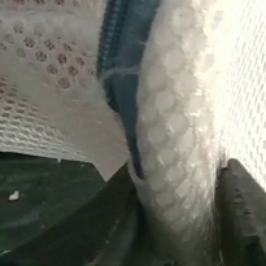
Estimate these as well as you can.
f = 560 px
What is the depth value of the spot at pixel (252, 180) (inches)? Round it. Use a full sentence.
From where the picture was taken, the spot at pixel (252, 180) is about 5 in away.
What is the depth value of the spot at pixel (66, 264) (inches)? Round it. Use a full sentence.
From where the picture was taken, the spot at pixel (66, 264) is about 3 in away.
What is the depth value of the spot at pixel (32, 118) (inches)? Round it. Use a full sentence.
From where the picture was taken, the spot at pixel (32, 118) is about 7 in away.
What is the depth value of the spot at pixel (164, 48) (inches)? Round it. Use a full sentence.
From where the picture was taken, the spot at pixel (164, 48) is about 4 in away.
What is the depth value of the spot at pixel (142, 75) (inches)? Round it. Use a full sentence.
From where the picture was taken, the spot at pixel (142, 75) is about 4 in away.
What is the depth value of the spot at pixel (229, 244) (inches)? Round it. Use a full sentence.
From where the picture was taken, the spot at pixel (229, 244) is about 4 in away.
